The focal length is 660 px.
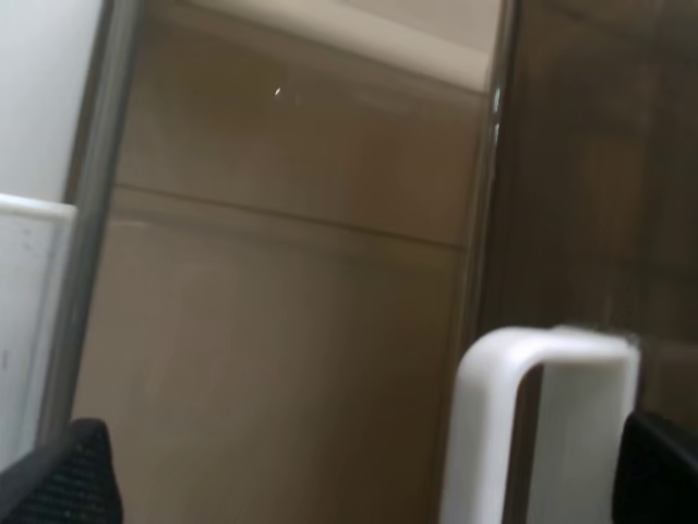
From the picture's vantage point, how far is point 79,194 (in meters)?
0.224

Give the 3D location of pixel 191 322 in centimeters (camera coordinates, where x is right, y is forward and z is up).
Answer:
(-5.9, 24.6, -2.2)

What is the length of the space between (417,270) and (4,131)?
0.534 feet

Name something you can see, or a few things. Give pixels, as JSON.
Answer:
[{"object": "white loop handle", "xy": [545, 415]}]

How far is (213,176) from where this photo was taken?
24.6 cm

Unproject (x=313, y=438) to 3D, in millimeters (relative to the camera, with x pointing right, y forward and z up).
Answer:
(-15, 271, -71)

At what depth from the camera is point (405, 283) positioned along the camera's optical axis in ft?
0.931

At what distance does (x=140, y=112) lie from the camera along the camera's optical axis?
23.2 cm

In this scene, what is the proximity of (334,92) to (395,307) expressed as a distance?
92 mm

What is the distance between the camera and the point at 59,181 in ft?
0.728

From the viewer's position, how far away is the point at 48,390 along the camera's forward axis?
0.225m

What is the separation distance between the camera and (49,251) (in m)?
0.221

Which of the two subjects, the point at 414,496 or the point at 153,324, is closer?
the point at 153,324

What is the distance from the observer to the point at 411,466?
0.292m

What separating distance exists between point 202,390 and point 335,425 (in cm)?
5.9

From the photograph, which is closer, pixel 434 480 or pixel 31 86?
pixel 31 86

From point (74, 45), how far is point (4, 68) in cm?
2.3
